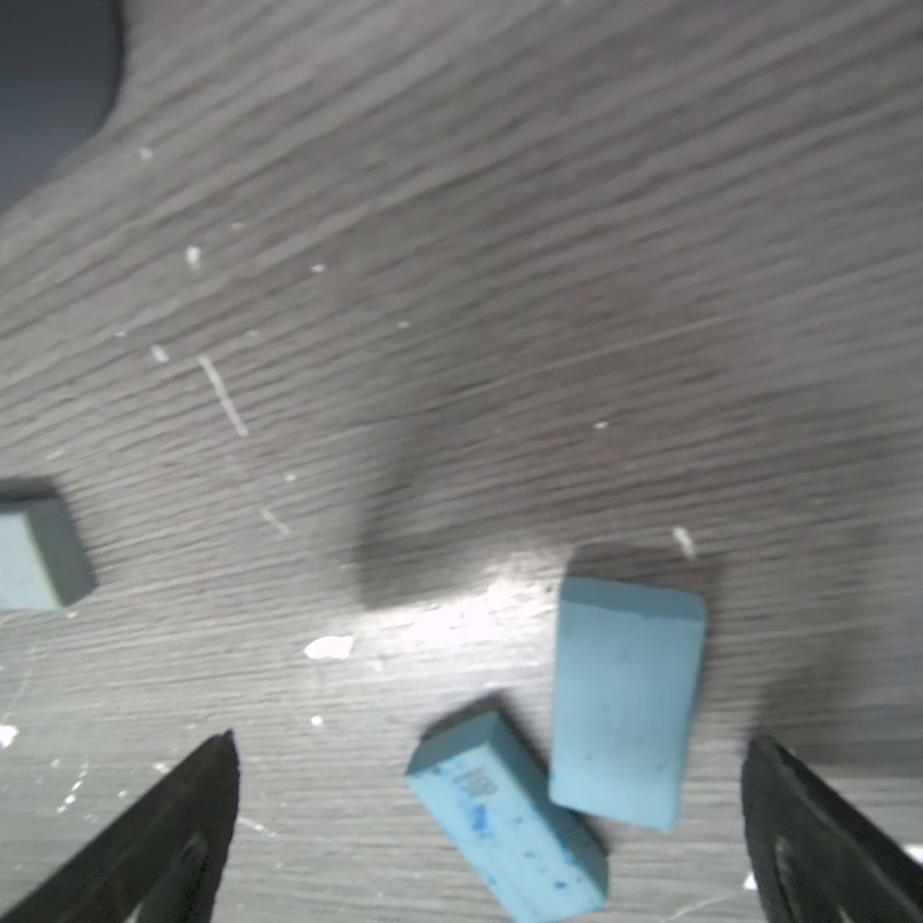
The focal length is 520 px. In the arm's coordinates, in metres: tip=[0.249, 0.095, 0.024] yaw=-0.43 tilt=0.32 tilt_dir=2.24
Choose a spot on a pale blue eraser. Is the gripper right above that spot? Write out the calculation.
Pale blue eraser: at (625, 703)
Spot straight below the gripper: (525, 697)
Offset right in the picture ≈ 0.021 m
Offset up in the picture ≈ 0.010 m
Picture right, in the arm's axes = (cos(yaw), sin(yaw)) = (cos(-0.43), sin(-0.43)) = (0.909, -0.417)
Picture up, in the arm's axes = (-sin(yaw), cos(yaw)) = (0.417, 0.909)
Move = offset right × picture right + offset up × picture up = 0.021 × (0.909, -0.417) + 0.010 × (0.417, 0.909) = (0.023, 0.000) m
Goal = tip + move = (0.249, 0.095) + (0.023, 0.000) = (0.272, 0.095) m
Distance to move = √(0.023² + 0.000²) = 0.023 m
Lined up (within 0.02 m)? 0.023 ≥ 0.02, so no
